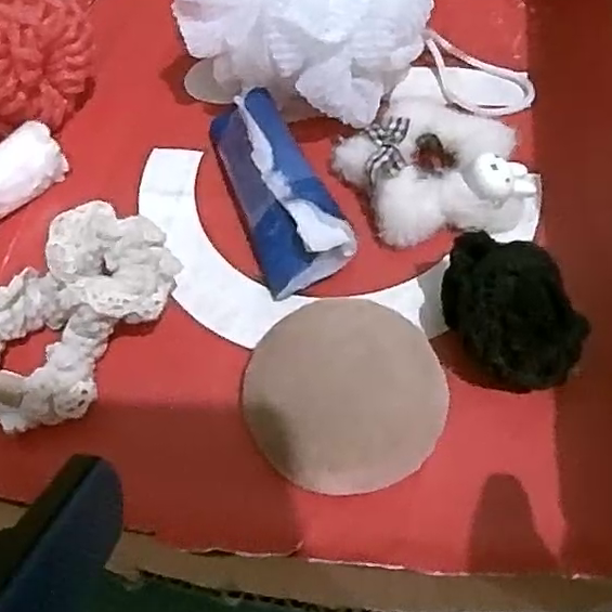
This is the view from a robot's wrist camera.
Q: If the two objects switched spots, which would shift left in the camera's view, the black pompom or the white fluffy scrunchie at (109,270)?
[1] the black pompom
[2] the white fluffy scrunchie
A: 1
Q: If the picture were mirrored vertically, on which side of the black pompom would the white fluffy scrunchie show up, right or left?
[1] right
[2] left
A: 2
